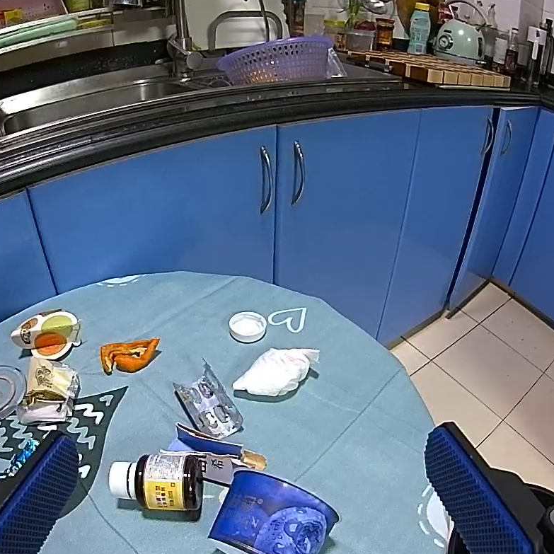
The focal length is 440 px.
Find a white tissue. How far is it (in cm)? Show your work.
Location: (277, 371)
Opposite edges: (276, 349), (276, 397)
Apparent size = 397 - 349 = 48 px
Physical size ≈ 4.6 cm
Depth = focal length · physical size / apparent size = 440 · 4.6 / 48 = 42.2 cm
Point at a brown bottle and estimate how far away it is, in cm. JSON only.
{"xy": [162, 481], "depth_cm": 29.4}
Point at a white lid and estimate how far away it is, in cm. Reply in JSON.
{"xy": [249, 325], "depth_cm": 48.1}
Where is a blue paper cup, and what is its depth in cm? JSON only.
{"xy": [272, 523], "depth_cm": 23.9}
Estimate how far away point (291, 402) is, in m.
0.405
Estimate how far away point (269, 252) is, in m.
0.753
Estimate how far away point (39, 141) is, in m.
0.473
